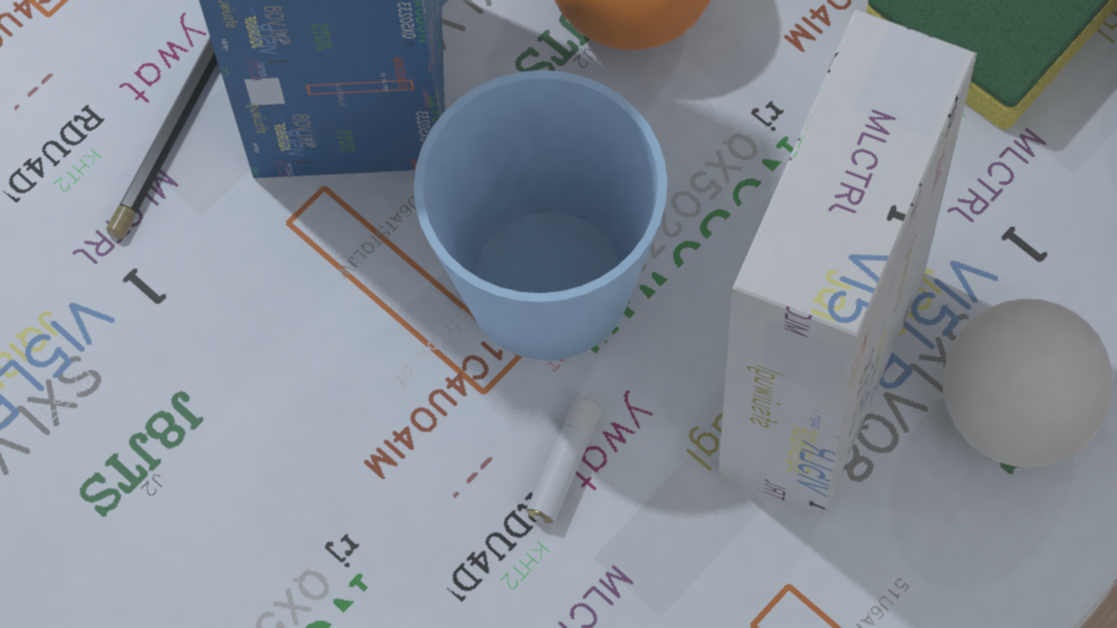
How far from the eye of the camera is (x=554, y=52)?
1.060 meters

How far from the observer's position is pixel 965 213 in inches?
40.64

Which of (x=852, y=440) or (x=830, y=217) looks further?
(x=852, y=440)

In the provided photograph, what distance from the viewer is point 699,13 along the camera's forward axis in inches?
40.69

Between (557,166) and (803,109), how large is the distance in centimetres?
10.1

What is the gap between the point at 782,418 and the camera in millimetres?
920

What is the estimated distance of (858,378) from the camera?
900 millimetres

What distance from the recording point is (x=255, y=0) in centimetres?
91.8

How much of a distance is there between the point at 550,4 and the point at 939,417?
211 millimetres

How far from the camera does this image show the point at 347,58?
95.9 cm

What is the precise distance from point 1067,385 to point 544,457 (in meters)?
0.182

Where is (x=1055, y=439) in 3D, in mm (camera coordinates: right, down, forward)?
(164, 41, 957)

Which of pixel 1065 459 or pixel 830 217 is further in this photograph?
pixel 1065 459

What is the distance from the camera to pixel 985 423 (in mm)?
960

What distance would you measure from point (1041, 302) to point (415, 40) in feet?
0.742

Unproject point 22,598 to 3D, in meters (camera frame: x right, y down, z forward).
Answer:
(-0.183, 0.097, 0.990)

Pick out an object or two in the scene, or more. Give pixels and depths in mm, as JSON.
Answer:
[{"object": "box", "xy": [839, 259], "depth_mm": 840}, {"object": "cup", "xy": [542, 208], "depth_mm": 1030}]

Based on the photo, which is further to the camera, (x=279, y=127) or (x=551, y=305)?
(x=279, y=127)
